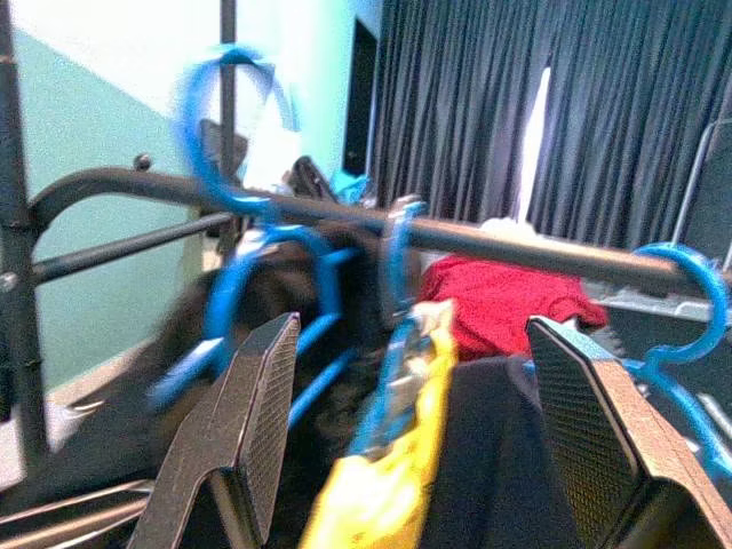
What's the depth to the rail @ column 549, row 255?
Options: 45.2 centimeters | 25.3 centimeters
25.3 centimeters

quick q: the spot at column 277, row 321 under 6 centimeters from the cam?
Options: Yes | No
No

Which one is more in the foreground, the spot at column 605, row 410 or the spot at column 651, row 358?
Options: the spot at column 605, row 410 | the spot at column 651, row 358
the spot at column 605, row 410

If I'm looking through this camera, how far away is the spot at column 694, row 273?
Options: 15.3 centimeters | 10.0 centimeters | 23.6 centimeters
23.6 centimeters

